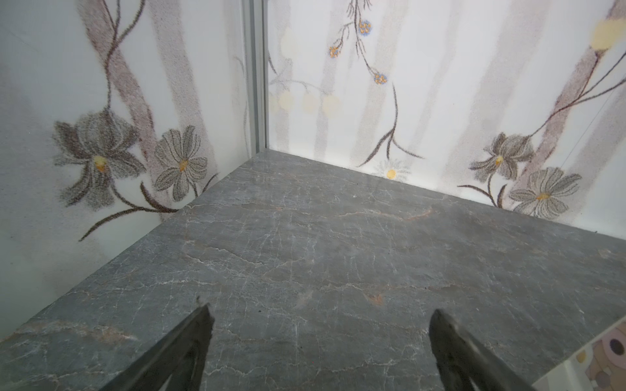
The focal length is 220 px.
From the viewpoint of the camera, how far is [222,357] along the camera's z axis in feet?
0.580

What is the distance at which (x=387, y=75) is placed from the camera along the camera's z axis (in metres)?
0.411

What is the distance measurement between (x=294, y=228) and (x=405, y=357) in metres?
0.181

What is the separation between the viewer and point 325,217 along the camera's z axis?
1.095 ft

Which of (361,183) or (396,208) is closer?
(396,208)

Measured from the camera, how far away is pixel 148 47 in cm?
26.2

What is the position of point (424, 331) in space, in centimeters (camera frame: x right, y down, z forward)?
(10.1, 12.6, 21.2)

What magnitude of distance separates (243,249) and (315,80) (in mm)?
343

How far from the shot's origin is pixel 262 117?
49.5 cm

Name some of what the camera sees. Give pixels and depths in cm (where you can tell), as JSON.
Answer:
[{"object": "paper bag", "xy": [592, 358]}, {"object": "bare grey table", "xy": [305, 237], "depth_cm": 29.4}]

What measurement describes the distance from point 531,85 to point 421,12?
0.712 feet

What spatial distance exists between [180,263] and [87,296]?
0.246ft

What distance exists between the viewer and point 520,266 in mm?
299

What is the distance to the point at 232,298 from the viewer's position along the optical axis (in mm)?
217

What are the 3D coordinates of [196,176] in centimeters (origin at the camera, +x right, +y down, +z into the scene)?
(-21.6, -2.8, 38.0)

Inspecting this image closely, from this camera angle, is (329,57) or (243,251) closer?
(243,251)

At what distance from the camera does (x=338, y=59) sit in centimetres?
41.8

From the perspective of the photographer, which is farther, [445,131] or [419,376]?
[445,131]
